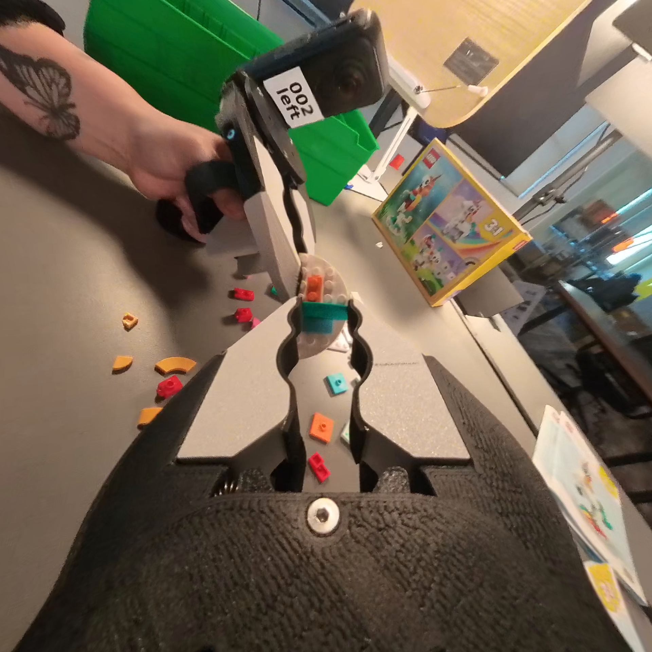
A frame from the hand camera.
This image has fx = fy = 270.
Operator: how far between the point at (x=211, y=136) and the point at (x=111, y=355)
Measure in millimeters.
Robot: 159 millimeters
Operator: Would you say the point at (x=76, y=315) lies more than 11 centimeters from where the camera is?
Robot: Yes
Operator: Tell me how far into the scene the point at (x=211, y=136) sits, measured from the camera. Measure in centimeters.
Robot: 19.1 centimeters
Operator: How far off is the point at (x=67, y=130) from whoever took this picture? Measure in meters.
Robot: 0.195 meters
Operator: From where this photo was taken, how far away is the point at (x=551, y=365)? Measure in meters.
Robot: 2.880 meters
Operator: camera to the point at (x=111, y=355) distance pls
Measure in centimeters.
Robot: 15.5 centimeters
